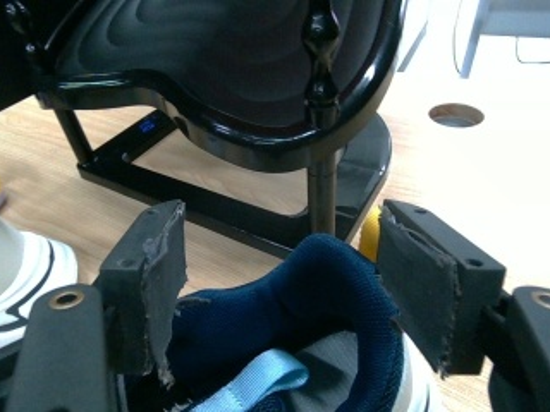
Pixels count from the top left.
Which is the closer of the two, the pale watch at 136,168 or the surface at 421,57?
This photo doesn't show any pale watch.

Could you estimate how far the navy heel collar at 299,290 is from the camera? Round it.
14 cm

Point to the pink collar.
No pink collar in view, so I can't say.

